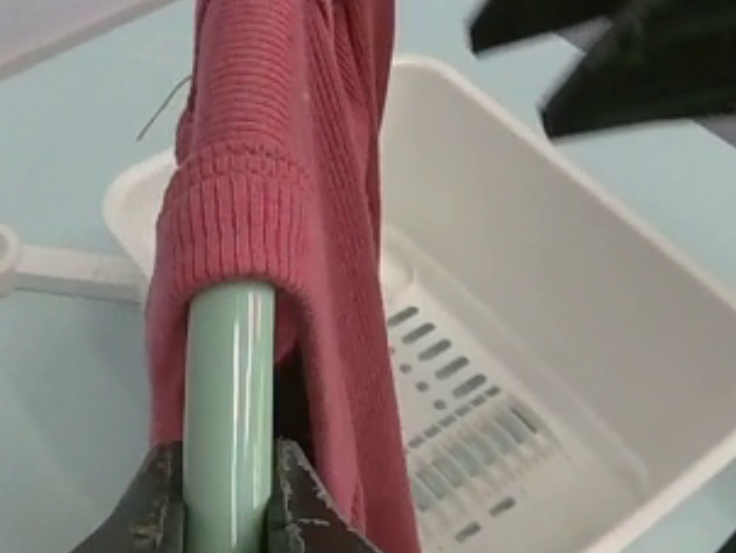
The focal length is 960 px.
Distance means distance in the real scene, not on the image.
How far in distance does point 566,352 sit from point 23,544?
0.394 meters

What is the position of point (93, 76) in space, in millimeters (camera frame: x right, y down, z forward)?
(-258, -188, 884)

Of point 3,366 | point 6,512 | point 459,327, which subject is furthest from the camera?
point 459,327

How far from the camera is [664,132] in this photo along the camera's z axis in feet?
3.119

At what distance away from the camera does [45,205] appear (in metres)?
0.773

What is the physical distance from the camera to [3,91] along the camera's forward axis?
856 mm

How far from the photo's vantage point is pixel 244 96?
14.4 cm

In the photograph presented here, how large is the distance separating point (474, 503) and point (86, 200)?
1.316 ft

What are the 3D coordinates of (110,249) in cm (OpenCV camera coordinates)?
(-20.7, -2.2, 75.0)

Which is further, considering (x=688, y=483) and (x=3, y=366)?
(x=3, y=366)

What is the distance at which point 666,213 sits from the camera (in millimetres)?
877

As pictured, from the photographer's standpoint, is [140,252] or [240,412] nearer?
[240,412]

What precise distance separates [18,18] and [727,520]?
735 mm

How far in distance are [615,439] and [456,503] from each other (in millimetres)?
126

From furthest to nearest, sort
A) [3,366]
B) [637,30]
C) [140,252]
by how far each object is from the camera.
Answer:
1. [3,366]
2. [140,252]
3. [637,30]

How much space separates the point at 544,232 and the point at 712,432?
0.167 m

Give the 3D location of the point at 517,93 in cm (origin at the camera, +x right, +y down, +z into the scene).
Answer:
(14.0, -17.4, 95.9)

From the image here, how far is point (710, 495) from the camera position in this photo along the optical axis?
694 millimetres

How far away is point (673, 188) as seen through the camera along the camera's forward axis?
90.0 centimetres

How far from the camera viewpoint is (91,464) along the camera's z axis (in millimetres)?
627

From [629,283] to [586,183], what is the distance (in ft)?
0.226

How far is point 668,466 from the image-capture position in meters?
0.644
